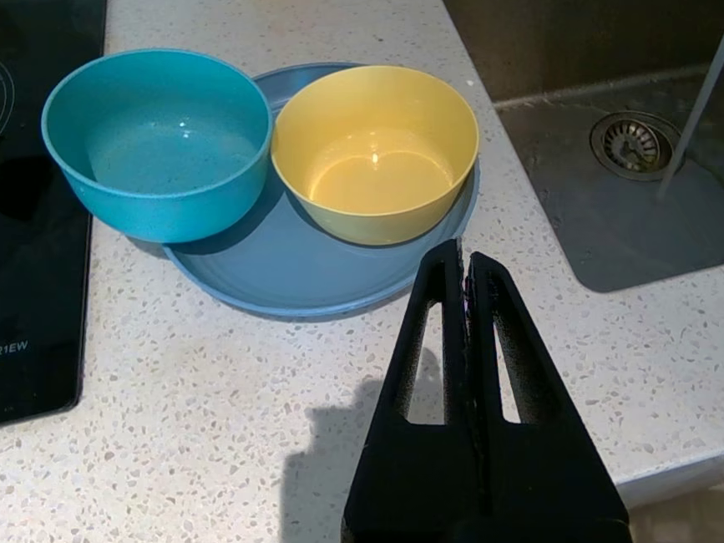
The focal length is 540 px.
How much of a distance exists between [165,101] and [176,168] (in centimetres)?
4.3

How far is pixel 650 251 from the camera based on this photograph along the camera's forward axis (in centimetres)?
56.8

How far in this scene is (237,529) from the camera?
25.5 cm

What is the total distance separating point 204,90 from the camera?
342 mm

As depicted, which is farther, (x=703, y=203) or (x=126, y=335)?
(x=703, y=203)

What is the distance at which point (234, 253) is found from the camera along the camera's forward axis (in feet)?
1.092

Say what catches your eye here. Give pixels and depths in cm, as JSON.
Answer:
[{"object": "yellow bowl", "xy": [374, 152], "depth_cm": 36.6}]

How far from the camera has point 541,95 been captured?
65.8 cm

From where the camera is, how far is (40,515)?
26.6 cm

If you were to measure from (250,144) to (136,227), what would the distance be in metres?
0.088

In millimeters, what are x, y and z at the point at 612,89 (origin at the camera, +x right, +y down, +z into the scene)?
(310, -225, 656)

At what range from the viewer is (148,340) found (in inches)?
12.23

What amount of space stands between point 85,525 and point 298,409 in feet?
0.359

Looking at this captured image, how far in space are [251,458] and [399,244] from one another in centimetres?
14.4

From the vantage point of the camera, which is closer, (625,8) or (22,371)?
(22,371)

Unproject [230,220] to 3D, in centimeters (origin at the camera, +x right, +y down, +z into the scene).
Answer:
(-7.1, -2.7, 30.7)

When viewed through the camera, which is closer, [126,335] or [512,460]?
[512,460]

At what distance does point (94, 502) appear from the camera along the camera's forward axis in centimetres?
26.6
